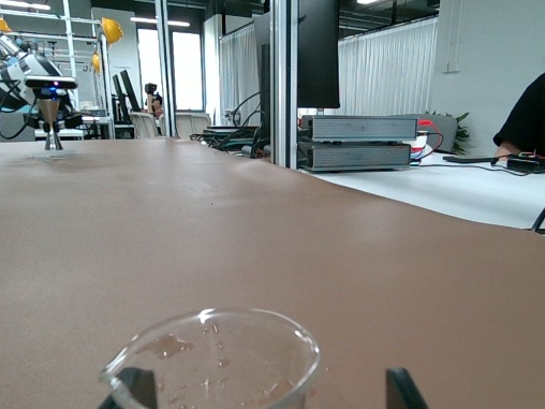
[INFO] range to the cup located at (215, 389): 16.1 cm
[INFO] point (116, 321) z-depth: 24.6 cm
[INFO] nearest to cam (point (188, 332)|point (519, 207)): point (188, 332)
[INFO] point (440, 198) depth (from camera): 63.8 cm
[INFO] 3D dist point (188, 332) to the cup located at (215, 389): 2.5 cm
